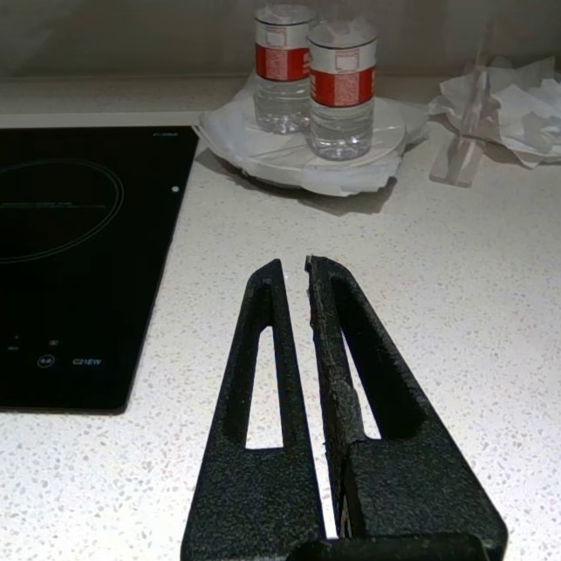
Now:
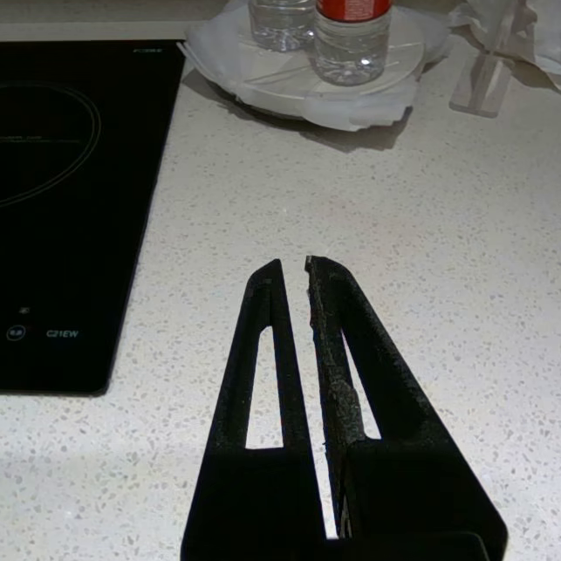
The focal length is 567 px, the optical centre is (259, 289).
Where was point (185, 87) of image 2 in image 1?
[197, 164]
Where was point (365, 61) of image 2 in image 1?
[353, 140]
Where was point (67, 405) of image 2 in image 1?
[89, 422]
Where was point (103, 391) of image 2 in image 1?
[122, 410]
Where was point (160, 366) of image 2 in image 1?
[173, 390]
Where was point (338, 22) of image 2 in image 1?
[329, 107]
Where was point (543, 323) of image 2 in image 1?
[514, 354]
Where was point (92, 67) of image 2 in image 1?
[116, 148]
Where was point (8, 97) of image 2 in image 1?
[43, 171]
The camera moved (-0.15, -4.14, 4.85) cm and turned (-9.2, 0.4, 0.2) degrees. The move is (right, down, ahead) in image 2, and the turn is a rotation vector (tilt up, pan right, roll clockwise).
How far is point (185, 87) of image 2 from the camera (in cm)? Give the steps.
Same point in image 1: (197, 164)
Lens distortion: small
With the camera's turn undone = (197, 164) rotated by (9.2, -0.4, -0.2) degrees = (189, 64)
Parallax in y = 64 - 87 = -23 px
Pixels from centre = 64 - 289 = -225 px
Depth = (focal length * move down - pixels from centre * move ahead) / parallax = (567 * (-4.14) - (-225) * 4.85) / (-23) = (-2347.38 - (-1091.25)) / (-23) = -1256.13 / (-23) = 54.6 cm
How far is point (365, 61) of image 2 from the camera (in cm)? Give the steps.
Same point in image 1: (353, 140)
Lens distortion: small
With the camera's turn undone = (353, 140) rotated by (9.2, -0.4, -0.2) degrees = (354, 37)
Parallax in y = 37 - 61 = -24 px
Pixels from centre = 37 - 289 = -252 px
Depth = (focal length * move down - pixels from centre * move ahead) / parallax = (567 * (-4.14) - (-252) * 4.85) / (-24) = (-2347.38 - (-1222.2)) / (-24) = -1125.18 / (-24) = 46.9 cm
